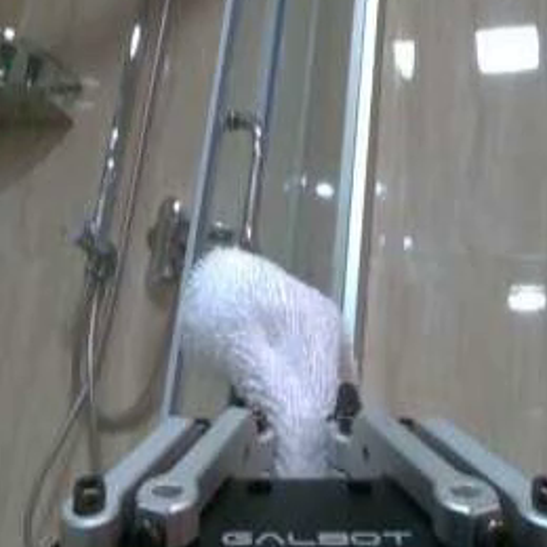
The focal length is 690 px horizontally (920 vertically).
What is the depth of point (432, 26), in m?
1.229
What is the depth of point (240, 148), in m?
0.792
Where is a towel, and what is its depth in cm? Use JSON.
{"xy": [255, 325], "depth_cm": 19.1}
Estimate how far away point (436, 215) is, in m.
1.113
